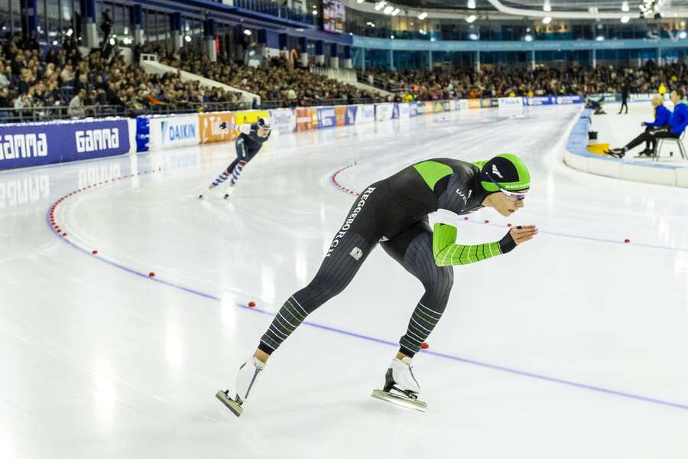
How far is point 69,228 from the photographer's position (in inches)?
322

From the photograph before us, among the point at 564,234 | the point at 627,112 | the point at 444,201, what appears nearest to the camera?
the point at 444,201

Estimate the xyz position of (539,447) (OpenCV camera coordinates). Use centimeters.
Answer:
(77, 85, 296)

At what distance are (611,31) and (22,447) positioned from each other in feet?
253

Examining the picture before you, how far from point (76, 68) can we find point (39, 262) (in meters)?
14.4

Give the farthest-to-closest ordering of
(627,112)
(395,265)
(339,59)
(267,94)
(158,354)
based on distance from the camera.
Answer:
(339,59) > (627,112) > (267,94) > (395,265) > (158,354)

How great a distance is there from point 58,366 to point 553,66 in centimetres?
7312

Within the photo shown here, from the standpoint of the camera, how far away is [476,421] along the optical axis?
3215mm

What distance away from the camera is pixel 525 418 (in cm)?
323

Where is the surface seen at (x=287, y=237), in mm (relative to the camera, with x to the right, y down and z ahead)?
(-569, 81, 7629)

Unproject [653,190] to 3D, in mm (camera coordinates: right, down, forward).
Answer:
(4353, -553, 10570)

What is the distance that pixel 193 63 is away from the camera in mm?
29406

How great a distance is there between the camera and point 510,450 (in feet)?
9.61

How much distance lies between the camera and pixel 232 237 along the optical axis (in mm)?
7680

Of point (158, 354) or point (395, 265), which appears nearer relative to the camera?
point (158, 354)

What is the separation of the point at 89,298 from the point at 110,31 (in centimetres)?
2104

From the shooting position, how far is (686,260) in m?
6.29

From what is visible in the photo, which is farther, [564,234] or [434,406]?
[564,234]

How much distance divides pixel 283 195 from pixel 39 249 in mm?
4382

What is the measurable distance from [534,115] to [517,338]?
125 ft

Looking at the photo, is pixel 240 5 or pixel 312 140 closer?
pixel 312 140

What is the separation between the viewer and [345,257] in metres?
3.29

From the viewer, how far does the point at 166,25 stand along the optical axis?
1293 inches
